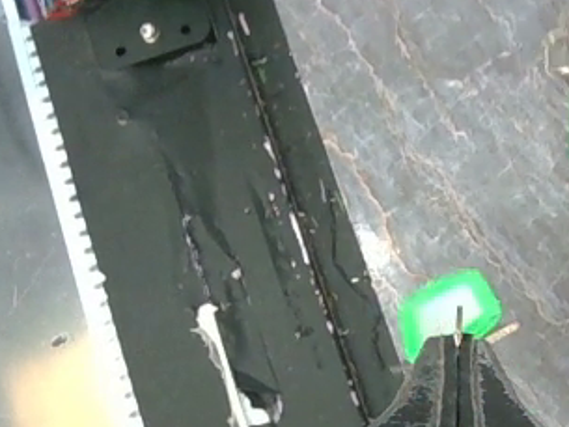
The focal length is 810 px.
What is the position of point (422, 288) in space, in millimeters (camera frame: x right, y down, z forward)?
(77, 42, 444)

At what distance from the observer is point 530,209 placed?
444mm

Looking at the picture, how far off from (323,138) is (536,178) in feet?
0.416

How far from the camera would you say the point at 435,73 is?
479mm

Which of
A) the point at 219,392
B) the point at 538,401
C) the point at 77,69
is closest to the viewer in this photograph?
the point at 538,401

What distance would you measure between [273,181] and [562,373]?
0.651 ft

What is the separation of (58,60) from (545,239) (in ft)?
1.015

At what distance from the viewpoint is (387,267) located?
45.4cm

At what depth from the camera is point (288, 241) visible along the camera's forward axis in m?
0.470

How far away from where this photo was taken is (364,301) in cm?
45.4

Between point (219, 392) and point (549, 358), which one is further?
point (219, 392)

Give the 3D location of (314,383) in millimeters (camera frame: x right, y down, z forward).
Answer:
(17, 93, 444)

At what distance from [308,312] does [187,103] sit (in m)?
0.147

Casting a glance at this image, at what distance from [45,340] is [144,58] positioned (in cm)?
17.2

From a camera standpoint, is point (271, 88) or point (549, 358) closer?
point (549, 358)

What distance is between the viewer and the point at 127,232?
488 mm

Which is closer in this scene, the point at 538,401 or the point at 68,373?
the point at 538,401

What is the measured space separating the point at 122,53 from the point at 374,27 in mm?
151

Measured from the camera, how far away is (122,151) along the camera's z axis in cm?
50.3

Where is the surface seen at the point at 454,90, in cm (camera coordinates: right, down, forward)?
(10.1, -7.4, 47.4)

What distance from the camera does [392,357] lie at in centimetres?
44.3

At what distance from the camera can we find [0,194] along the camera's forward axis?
1.686 feet

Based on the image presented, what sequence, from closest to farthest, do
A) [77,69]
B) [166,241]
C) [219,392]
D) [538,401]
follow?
[538,401]
[219,392]
[166,241]
[77,69]
